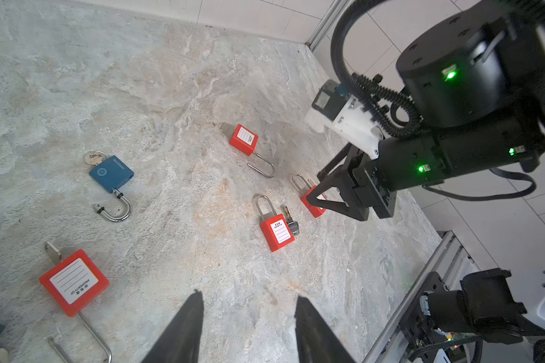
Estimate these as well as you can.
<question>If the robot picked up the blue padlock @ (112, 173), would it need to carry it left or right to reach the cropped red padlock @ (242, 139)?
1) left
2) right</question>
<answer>2</answer>
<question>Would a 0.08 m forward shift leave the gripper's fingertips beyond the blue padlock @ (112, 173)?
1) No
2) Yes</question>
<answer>1</answer>
